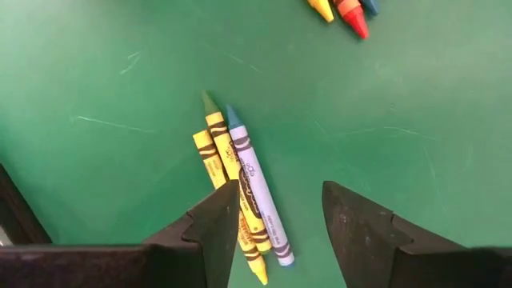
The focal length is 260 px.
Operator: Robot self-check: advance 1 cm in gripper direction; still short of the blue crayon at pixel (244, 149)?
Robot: Yes
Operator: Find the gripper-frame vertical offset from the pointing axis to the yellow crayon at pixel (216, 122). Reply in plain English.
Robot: The up/down move of the end effector in its own frame that lines it up with the yellow crayon at pixel (216, 122) is 2.2 cm up.
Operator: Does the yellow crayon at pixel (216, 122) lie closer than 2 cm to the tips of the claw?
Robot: No
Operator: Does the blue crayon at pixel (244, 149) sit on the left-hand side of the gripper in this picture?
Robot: Yes
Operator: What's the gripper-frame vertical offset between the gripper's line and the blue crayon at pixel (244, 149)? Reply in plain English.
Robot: Viewed through the wrist-mounted camera, the blue crayon at pixel (244, 149) is displaced vertically from the gripper's boresight by 0.9 cm up.
